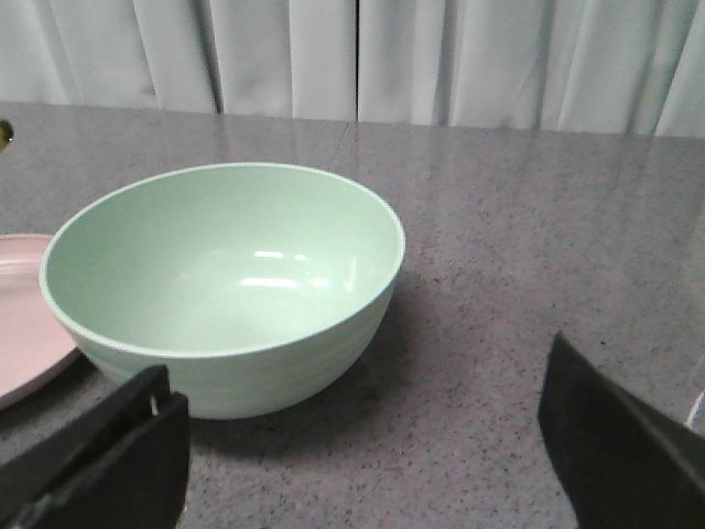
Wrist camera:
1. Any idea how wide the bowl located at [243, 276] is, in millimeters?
170 mm.
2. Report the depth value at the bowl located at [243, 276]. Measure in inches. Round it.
16 in.
